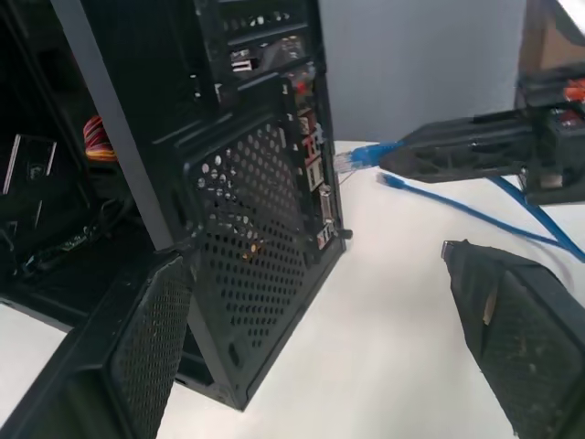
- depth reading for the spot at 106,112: 13.7 cm
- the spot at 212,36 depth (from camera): 16.9 cm
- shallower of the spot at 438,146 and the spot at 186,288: the spot at 186,288
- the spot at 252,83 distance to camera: 20.2 cm
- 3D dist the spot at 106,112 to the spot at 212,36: 6.6 cm
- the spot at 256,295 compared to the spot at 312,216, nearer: the spot at 256,295
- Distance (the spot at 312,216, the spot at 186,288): 20.2 cm
